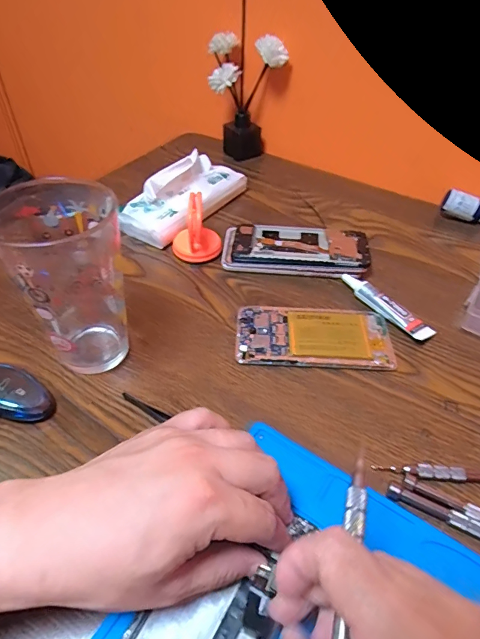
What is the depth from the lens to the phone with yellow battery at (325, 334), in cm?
39.8
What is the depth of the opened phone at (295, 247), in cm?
48.4
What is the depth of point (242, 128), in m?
0.595
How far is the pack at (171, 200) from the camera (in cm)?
53.1
